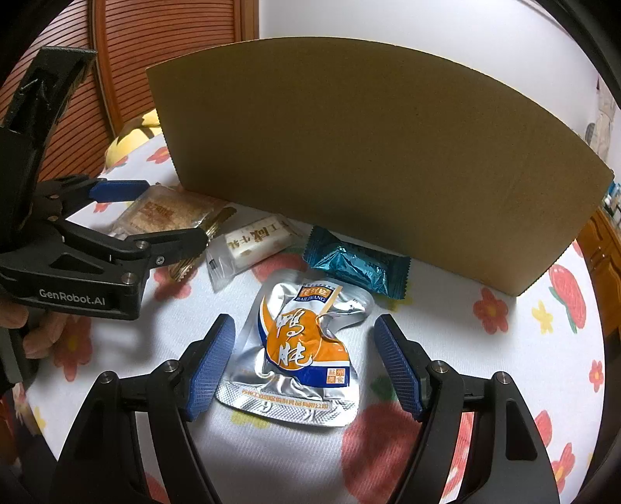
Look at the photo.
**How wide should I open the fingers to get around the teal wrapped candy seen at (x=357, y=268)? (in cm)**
Close to 2.3cm.

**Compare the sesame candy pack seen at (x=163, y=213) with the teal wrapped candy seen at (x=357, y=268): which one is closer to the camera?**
It looks like the teal wrapped candy is nearer.

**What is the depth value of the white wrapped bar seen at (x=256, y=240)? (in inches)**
5.5in from the camera.

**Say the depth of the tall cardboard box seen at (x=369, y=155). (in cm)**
10.7cm from the camera.

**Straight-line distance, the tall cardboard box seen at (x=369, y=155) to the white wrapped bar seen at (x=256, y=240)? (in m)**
approx 0.079m

